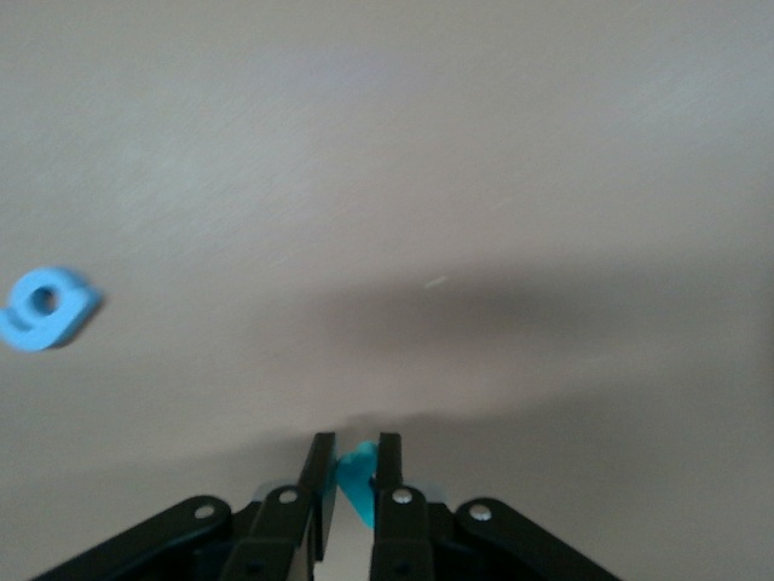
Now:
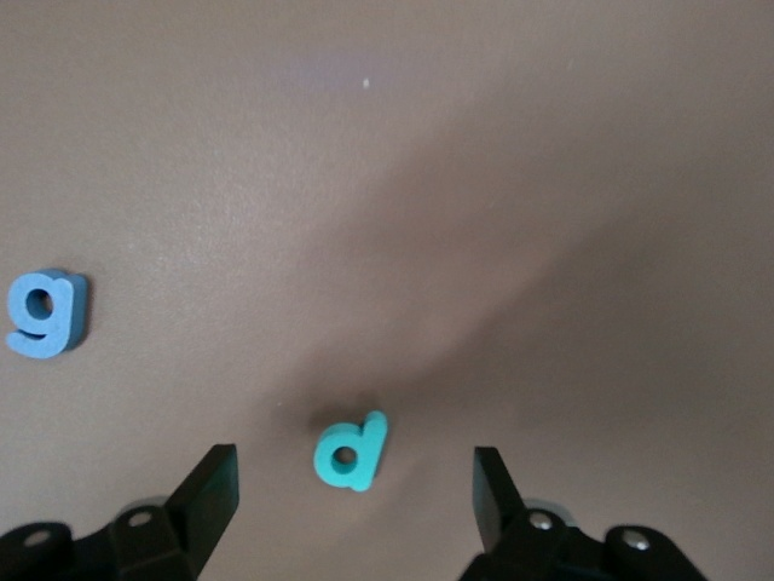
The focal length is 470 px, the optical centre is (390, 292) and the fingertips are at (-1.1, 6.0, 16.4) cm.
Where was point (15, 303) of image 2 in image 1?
[20, 289]
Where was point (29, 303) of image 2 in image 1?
[35, 295]
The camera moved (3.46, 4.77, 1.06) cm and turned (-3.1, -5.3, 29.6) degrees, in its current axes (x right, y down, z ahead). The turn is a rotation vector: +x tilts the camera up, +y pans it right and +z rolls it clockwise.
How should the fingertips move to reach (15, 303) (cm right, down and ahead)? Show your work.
In image 1: (20, 289)
Lens distortion: small
Without the rotation = (20, 289) rotated by (3.1, 5.3, -29.6) degrees = (123, 426)
Shift in y = 426 − 303 = 123 px
Pixels from centre = 426 − 292 = 134 px
Depth = (focal length × move down − pixels from centre × move ahead) ÷ shift = (470 × 4.77 − 134 × 1.06) ÷ 123 = (2241.9 − 142.04) ÷ 123 = 2099.86 ÷ 123 = 17.1 cm
Right of the camera ≈ -13.8 cm
Down from the camera ≈ 0.4 cm
Offset = (right, down, depth) − fingertips = (-13.8, 0.4, 17.1) − (-1.1, 6.0, 16.4) = (-12.7, -5.6, 0.7) cm
Between the fingers? no
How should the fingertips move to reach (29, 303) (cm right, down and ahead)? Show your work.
In image 1: (35, 295)
Lens distortion: small
Without the rotation = (35, 295) rotated by (3.1, 5.3, -29.6) degrees = (137, 424)
Shift in y = 424 − 303 = 121 px
Pixels from centre = 424 − 292 = 132 px
Depth = (focal length × move down − pixels from centre × move ahead) ÷ shift = (470 × 4.77 − 132 × 1.06) ÷ 121 = (2241.9 − 139.92) ÷ 121 = 2101.98 ÷ 121 = 17.4 cm
Right of the camera = (x − centre x) × depth ÷ focal length = (29 − 390) × 17.4 ÷ 470 = -13.4 cm
Down from the camera = (y − centre y) × depth ÷ focal length = (303 − 292) × 17.4 ÷ 470 = 0.4 cm
Offset = (right, down, depth) − fingertips = (-13.4, 0.4, 17.4) − (-1.1, 6.0, 16.4) = (-12.3, -5.6, 1.0) cm
Between the fingers? no
